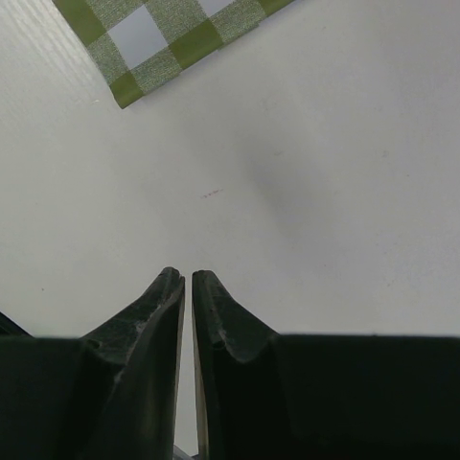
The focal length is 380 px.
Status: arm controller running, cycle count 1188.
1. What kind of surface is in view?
A plain, whitish flat surface
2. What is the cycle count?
1188 cycles
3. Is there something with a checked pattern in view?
Yes, there is a checked item at the top of the photo.
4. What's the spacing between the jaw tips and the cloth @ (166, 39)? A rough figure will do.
0.12 m
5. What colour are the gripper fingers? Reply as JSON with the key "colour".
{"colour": "black"}
